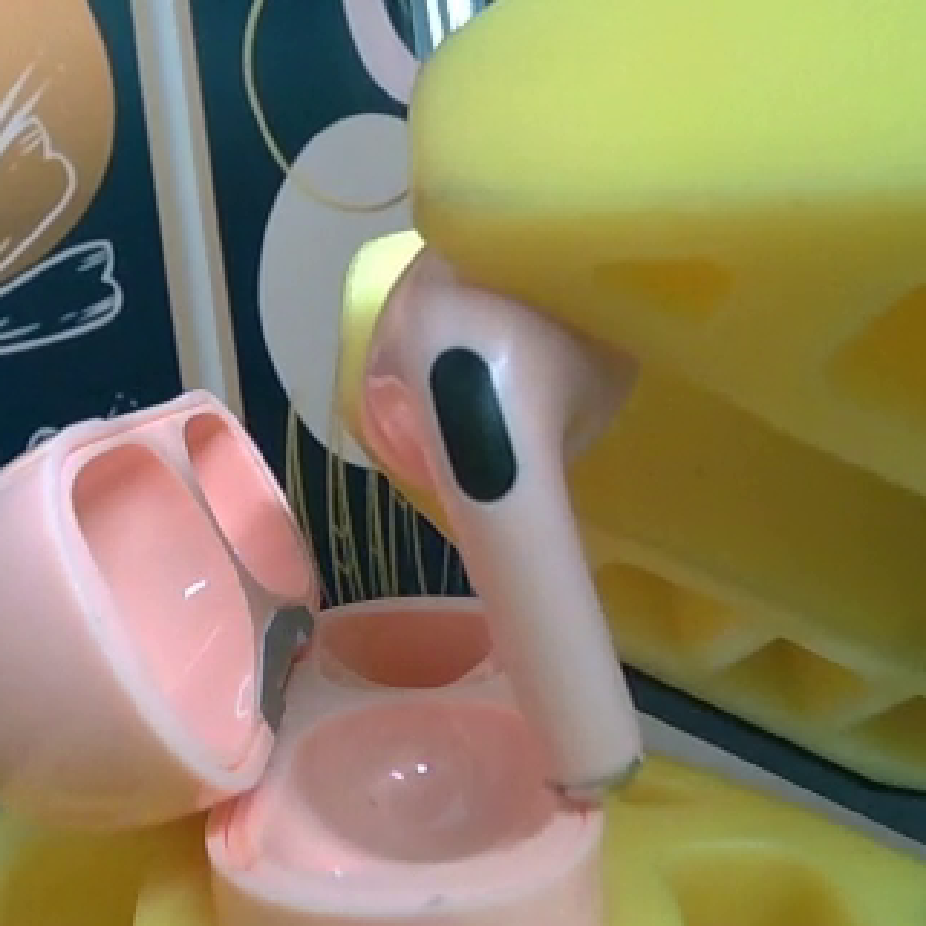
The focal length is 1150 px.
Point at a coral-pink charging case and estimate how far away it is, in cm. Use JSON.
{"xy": [108, 621], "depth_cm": 6.1}
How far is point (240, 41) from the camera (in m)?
0.723
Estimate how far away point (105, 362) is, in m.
0.636
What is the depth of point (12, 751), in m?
0.063
